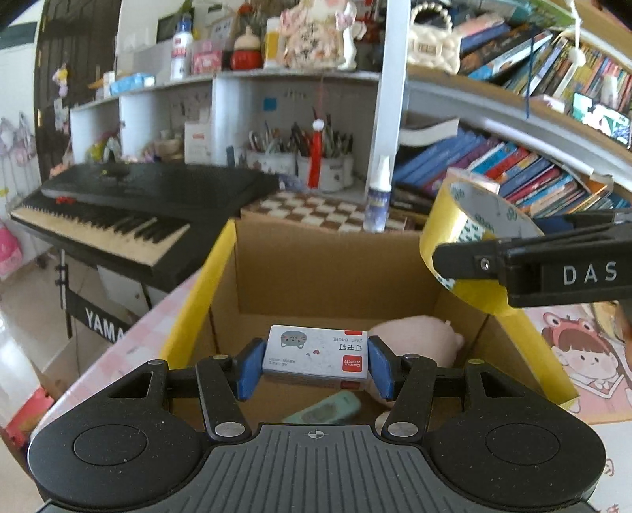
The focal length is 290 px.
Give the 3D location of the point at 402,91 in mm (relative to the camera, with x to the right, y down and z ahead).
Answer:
(146, -312, 427)

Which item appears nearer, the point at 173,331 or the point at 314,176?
the point at 173,331

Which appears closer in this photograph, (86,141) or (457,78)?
(457,78)

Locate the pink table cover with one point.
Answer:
[584, 355]

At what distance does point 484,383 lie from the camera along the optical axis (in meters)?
0.080

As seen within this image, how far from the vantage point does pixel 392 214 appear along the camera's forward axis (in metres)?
0.518

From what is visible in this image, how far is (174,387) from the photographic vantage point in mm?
86

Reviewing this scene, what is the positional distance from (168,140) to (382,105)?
69.2 centimetres

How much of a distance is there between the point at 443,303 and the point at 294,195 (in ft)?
1.210

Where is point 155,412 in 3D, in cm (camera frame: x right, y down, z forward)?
(-4.1, 3.6, 6.0)

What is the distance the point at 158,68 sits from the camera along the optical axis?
719 mm

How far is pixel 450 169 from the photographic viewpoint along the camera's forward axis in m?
0.398

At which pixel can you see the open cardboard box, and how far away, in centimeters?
[327,260], 29.4 centimeters

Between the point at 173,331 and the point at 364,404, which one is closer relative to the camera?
the point at 173,331

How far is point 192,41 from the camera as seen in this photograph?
22.31 inches

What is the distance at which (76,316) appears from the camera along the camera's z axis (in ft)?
2.759

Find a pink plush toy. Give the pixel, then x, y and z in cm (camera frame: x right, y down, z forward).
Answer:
[418,339], at (8.0, 5.4, 22.1)

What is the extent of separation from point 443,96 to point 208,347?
74.8 centimetres

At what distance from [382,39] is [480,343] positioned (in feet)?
1.733

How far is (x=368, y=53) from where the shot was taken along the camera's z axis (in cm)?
44.7
